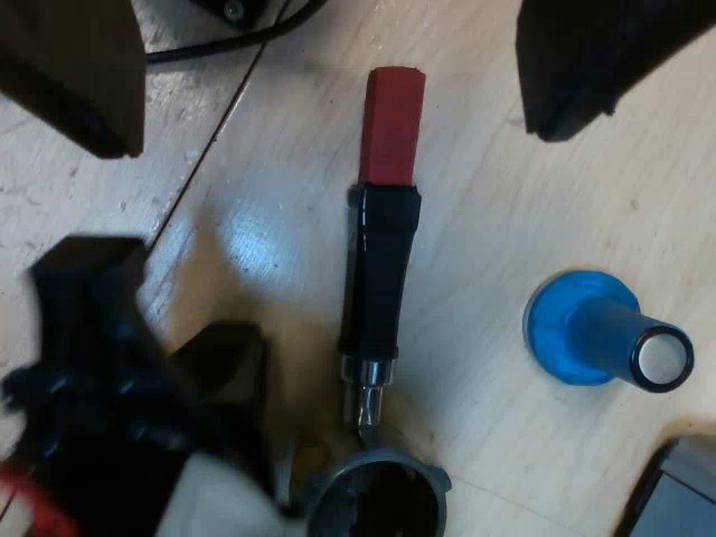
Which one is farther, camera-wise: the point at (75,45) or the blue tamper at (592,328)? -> blue tamper at (592,328)
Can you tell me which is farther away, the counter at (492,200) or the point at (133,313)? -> counter at (492,200)
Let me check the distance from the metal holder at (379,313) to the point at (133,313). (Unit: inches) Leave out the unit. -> 5.6
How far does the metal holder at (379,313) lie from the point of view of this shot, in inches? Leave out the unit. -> 10.8
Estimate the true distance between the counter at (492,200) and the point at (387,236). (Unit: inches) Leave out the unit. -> 2.3
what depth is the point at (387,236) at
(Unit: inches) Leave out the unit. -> 10.7
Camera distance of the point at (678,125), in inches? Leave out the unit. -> 12.0
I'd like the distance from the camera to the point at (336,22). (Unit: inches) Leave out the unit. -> 11.3
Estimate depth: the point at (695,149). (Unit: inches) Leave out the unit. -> 12.1
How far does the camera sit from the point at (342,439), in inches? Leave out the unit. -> 11.0
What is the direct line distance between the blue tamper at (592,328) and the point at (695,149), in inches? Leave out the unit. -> 4.1
